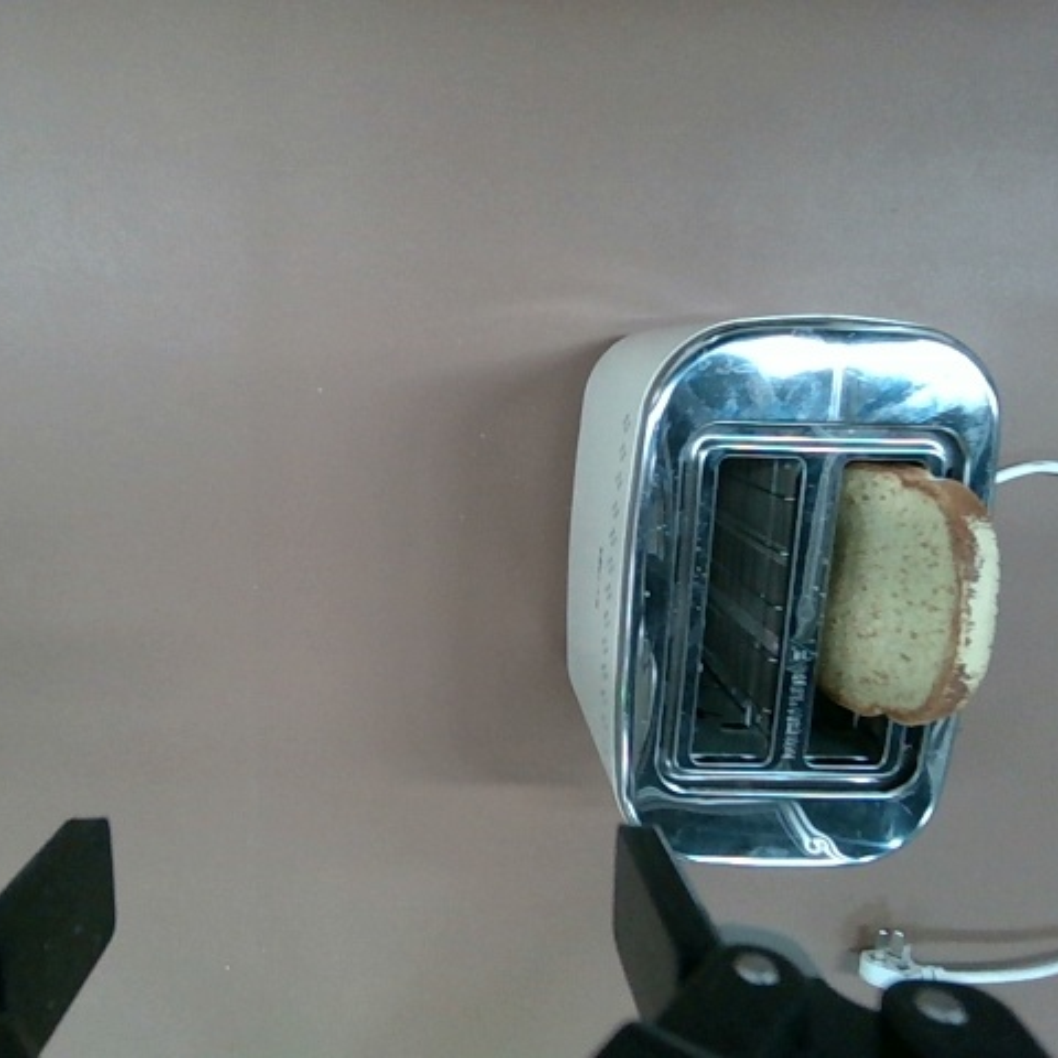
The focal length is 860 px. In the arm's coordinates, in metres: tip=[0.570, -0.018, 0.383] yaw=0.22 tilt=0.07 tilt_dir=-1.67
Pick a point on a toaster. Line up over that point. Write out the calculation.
Toaster: at (724, 430)
Where the gripper would land: (419, 514)
Error right in the image ≈ 0.130 m
Error up in the image ≈ 0.065 m
Image right, in the arm's axes = (cos(yaw), sin(yaw)) = (cos(0.22), sin(0.22)) = (0.976, 0.218)
Image up, in the arm's axes = (-sin(yaw), cos(yaw)) = (-0.218, 0.976)
Move = error right · image right + error up · image up = 0.130 · (0.976, 0.218) + 0.065 · (-0.218, 0.976) = (0.113, 0.092) m
Target = tip + move = (0.570, -0.018) + (0.113, 0.092) = (0.683, 0.074) m
Length of the move = √(0.113² + 0.092²) = 0.146 m
Lined up to begin with (within 0.02 m)? 0.146 ≥ 0.02, so no
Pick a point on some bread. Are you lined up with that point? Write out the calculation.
Bread: at (915, 567)
Where the gripper would land: (419, 514)
Error right in the image ≈ 0.202 m
Error up in the image ≈ 0.012 m, ignoring height (the point only appears below the landing spot because of the viewpoint)
Image right, in the arm's axes = (cos(yaw), sin(yaw)) = (cos(0.22), sin(0.22)) = (0.976, 0.218)
Image up, in the arm's axes = (-sin(yaw), cos(yaw)) = (-0.218, 0.976)
Move = error right · image right + error up · image up = 0.202 · (0.976, 0.218) + 0.012 · (-0.218, 0.976) = (0.195, 0.056) m
Target = tip + move = (0.570, -0.018) + (0.195, 0.056) = (0.765, 0.038) m
Length of the move = √(0.195² + 0.056²) = 0.203 m
Lined up (within 0.02 m)? 0.203 ≥ 0.02, so no
